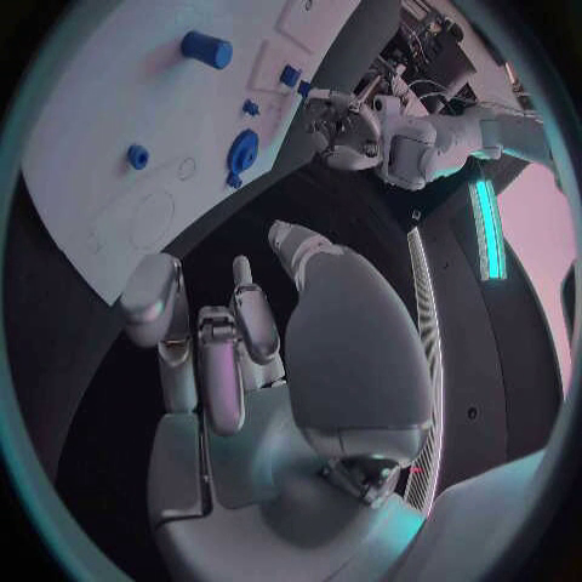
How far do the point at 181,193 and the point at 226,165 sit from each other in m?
0.081

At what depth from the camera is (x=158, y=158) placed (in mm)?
105

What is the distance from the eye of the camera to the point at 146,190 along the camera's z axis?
11.5 centimetres

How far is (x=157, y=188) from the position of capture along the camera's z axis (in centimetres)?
12.7

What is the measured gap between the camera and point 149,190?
0.119 m

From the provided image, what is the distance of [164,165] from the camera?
118 mm

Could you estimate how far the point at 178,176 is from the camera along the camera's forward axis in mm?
146

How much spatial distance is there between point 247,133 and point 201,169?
0.078 metres

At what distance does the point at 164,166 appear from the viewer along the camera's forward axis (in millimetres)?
119

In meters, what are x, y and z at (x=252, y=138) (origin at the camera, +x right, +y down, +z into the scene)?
(-0.048, -0.180, 0.201)

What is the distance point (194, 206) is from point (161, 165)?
0.095 metres

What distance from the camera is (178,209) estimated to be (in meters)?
0.180

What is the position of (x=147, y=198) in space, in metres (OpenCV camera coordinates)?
(-0.139, -0.075, 0.121)

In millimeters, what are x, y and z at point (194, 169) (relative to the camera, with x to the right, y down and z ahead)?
(-110, -118, 161)

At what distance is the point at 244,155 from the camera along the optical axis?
0.678 ft
